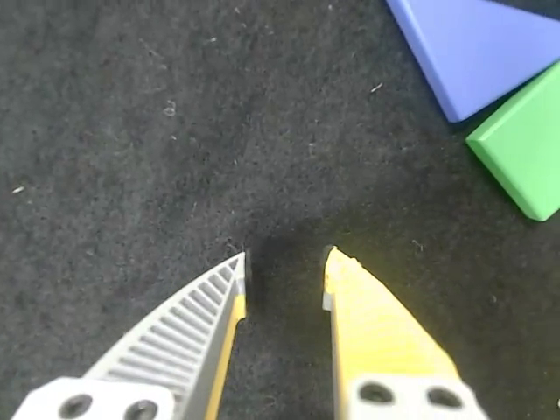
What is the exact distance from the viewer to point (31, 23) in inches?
4.66

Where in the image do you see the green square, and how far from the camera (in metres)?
(525,149), 0.120 metres

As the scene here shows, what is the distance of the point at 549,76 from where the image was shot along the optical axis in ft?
0.383

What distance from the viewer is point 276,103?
124mm

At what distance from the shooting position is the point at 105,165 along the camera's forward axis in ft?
0.411

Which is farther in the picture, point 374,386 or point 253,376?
point 253,376

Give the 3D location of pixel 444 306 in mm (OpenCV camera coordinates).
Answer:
(59, 35, 137)

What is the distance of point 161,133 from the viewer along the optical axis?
4.89 inches

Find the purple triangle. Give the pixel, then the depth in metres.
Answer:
(477, 52), 0.116 metres

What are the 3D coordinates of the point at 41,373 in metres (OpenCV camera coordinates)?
(-0.078, 0.057, 0.135)

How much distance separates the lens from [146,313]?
0.436 feet

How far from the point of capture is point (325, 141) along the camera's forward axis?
0.415 feet

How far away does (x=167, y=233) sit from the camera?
129 millimetres

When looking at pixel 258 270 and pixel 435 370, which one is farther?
pixel 258 270

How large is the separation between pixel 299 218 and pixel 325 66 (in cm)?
4.8

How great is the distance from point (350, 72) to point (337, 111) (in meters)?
0.012

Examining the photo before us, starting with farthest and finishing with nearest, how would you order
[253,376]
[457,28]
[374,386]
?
[253,376] > [457,28] > [374,386]

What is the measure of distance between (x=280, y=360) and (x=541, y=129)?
11.0 centimetres

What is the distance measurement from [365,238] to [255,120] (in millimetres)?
53
